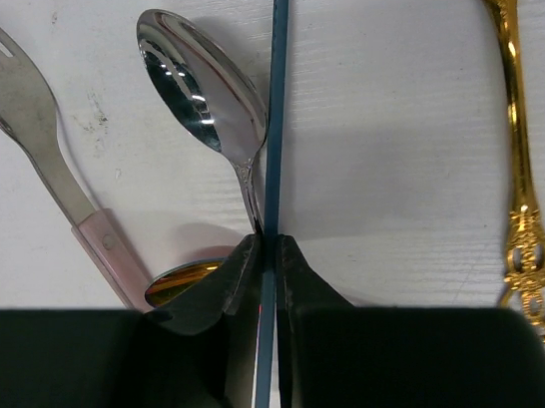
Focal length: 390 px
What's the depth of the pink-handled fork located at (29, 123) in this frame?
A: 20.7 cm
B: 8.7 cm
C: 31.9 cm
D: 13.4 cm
D

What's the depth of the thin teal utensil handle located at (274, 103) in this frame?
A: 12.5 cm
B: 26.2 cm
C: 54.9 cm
A

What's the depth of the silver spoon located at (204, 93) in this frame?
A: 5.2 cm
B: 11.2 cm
B

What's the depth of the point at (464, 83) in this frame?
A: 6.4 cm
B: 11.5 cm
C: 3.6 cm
B

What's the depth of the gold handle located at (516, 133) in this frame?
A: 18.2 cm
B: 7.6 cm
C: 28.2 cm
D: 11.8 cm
D

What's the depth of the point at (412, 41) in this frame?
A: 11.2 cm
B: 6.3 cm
A

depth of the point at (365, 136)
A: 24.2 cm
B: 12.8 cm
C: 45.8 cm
B

